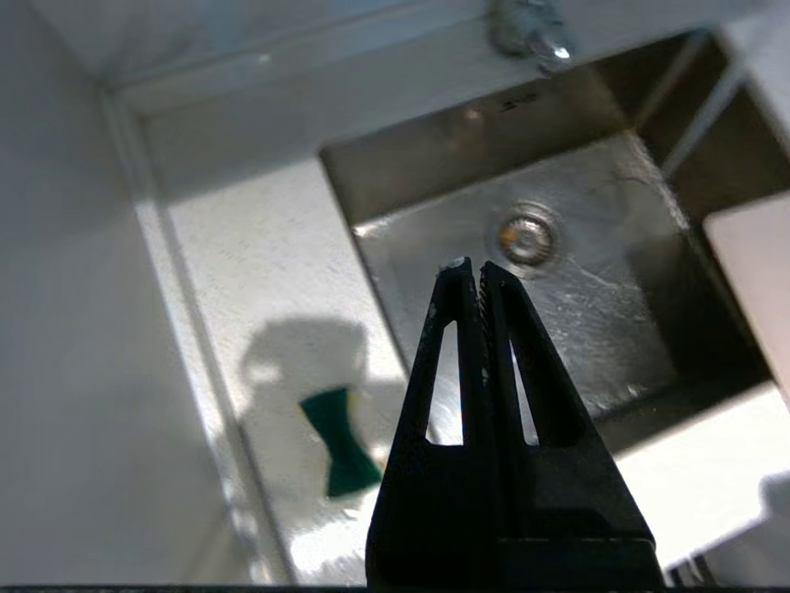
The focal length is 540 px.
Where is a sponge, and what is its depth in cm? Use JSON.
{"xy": [355, 474], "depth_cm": 47.0}
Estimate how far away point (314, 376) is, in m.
0.50
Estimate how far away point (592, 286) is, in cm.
73.6
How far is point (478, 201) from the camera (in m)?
0.80
